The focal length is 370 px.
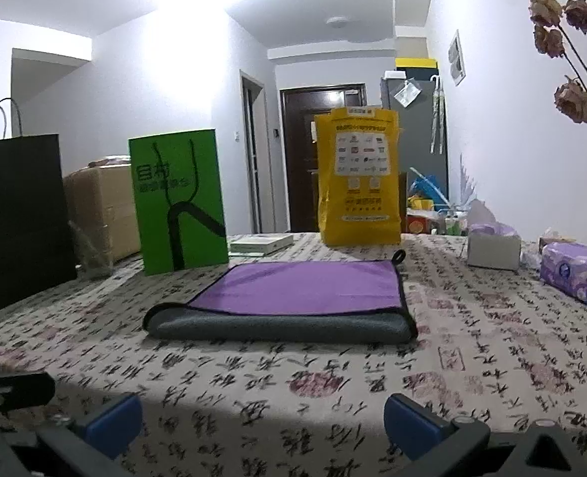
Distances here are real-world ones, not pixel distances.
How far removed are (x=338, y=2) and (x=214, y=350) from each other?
3960mm

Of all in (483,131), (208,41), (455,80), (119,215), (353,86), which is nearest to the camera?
(119,215)

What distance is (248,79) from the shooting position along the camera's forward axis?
3983 mm

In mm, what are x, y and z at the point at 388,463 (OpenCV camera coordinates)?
(69, 151, 217)

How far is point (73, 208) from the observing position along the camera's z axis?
736 mm

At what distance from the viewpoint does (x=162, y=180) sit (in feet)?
2.203

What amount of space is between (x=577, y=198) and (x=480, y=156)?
1.233 metres

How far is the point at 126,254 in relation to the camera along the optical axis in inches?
33.32

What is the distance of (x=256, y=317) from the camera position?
0.381 meters

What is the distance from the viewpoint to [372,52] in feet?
14.723

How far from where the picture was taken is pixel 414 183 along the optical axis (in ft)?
9.942

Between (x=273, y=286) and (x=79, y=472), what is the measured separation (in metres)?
0.488

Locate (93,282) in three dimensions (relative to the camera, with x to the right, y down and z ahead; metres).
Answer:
(-0.395, 0.075, 0.661)

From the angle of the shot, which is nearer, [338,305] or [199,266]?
[338,305]

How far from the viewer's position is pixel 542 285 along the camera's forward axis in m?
0.501

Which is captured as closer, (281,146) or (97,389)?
(97,389)

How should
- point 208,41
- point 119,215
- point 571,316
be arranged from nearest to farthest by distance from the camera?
point 571,316 < point 119,215 < point 208,41

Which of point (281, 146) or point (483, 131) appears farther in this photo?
point (281, 146)

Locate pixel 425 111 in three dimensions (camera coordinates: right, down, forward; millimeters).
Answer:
(1188, -1176, 3091)

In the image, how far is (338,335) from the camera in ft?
1.172

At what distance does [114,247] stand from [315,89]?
15.311 feet

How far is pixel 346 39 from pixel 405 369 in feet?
16.199

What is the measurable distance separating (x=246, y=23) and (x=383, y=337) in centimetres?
429.6
